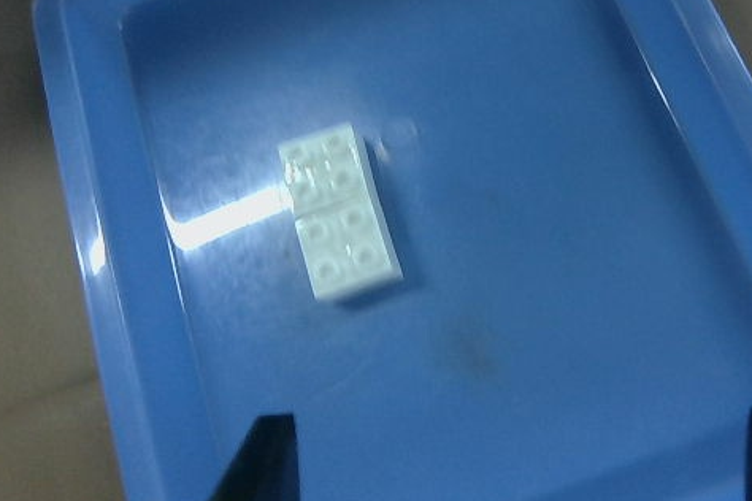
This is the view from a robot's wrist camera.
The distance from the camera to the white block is 0.29 m.
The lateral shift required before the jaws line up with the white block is 0.06 m left.
